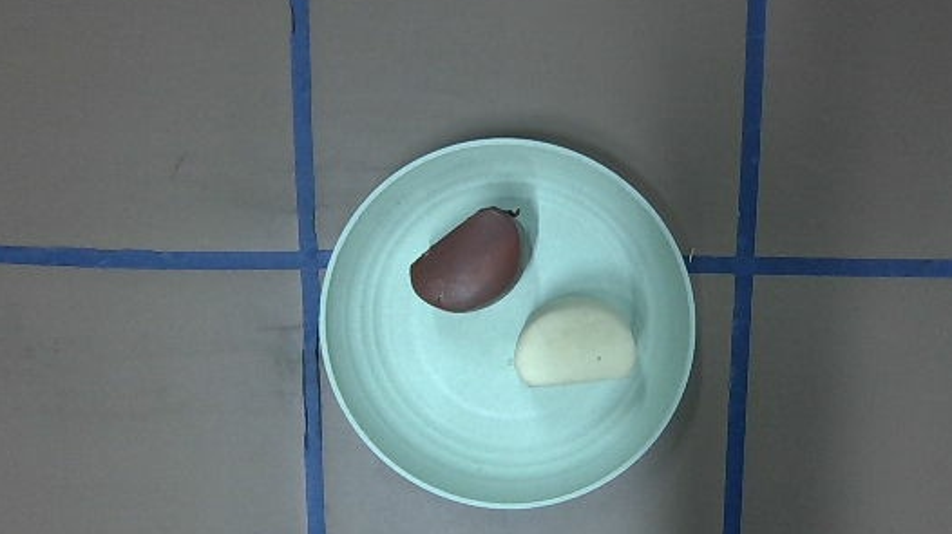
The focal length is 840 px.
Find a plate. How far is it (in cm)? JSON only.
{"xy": [424, 382], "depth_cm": 47.3}
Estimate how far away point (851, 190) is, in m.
0.46
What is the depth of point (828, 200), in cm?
45.8
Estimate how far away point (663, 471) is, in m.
0.48
